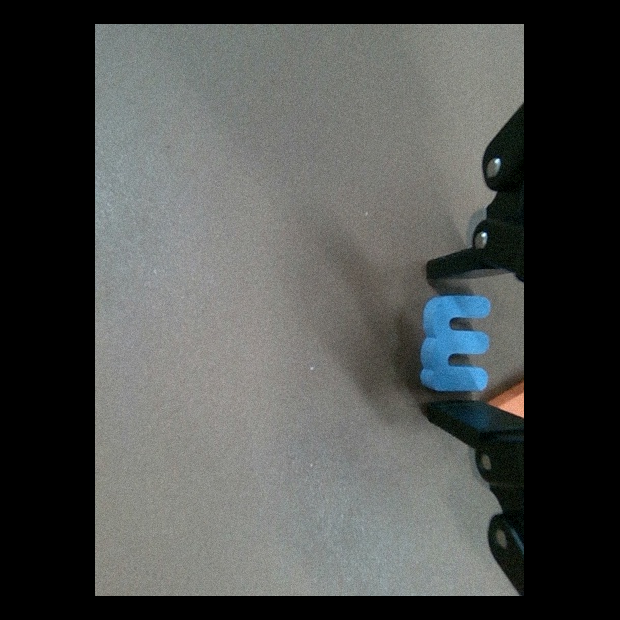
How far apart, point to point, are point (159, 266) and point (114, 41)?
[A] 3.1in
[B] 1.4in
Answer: A
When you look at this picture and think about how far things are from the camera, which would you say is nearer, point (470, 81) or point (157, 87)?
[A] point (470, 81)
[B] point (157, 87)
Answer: B
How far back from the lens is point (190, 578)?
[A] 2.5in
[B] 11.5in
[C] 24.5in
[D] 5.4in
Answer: D
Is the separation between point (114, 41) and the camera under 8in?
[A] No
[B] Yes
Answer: B
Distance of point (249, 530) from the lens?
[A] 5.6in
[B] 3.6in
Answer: A
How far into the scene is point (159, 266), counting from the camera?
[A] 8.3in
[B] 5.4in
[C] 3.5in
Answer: B
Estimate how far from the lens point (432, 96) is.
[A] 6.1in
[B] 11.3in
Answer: A
